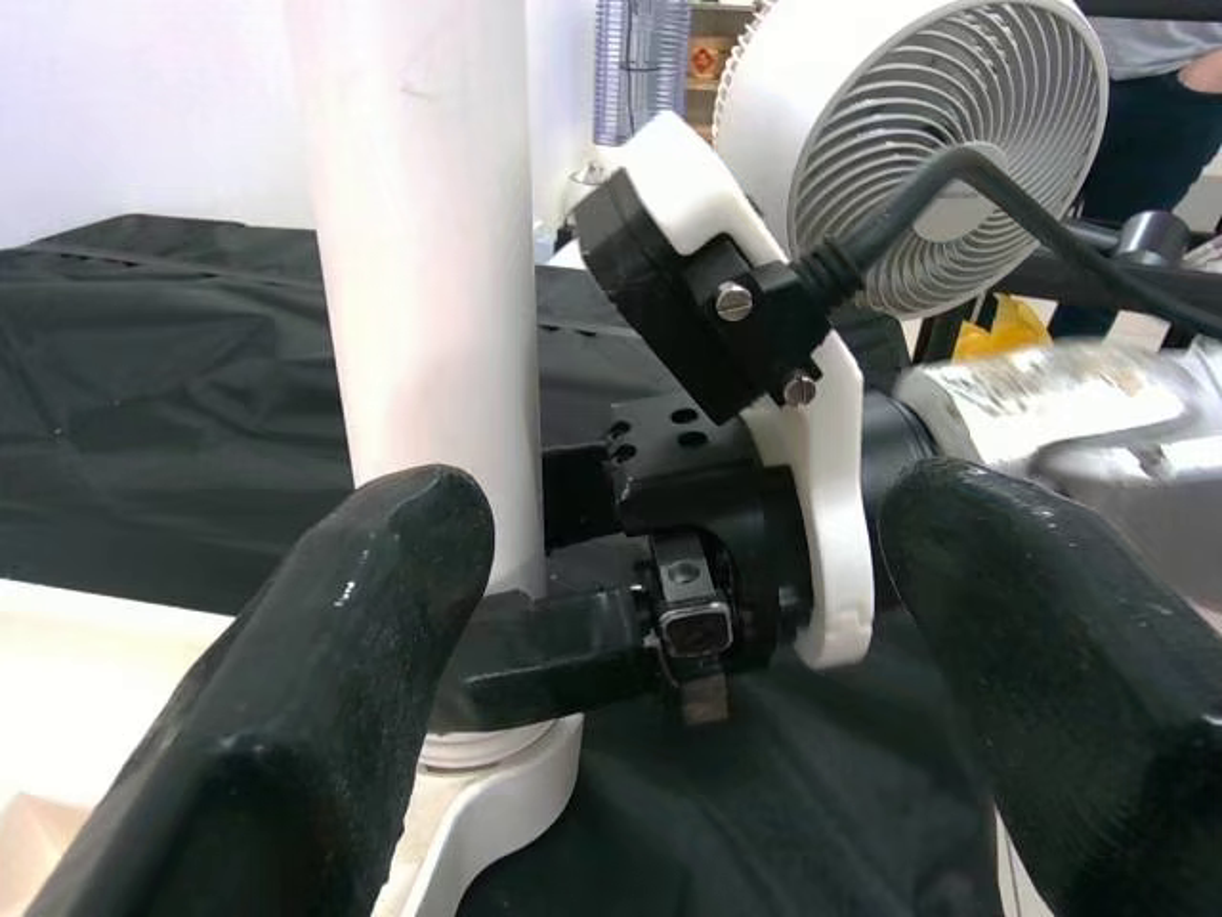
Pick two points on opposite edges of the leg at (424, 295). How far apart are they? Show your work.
True span ≈ 4.3 cm
Edge pixels: (327, 299), (535, 292)
Span in the image = √((535 − 327)² + (299 − 292)²) = 208 px
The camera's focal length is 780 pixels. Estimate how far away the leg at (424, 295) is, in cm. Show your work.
Depth = focal length × true span ÷ span in the image = 780 × 4.3 ÷ 208 = 16.1 cm
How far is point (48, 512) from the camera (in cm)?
28.6
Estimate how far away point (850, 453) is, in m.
0.143
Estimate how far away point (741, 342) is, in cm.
13.1
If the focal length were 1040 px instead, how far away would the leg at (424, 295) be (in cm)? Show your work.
Depth = focal length × true span ÷ span in the image = 1040 × 4.3 ÷ 208 = 21.5 cm
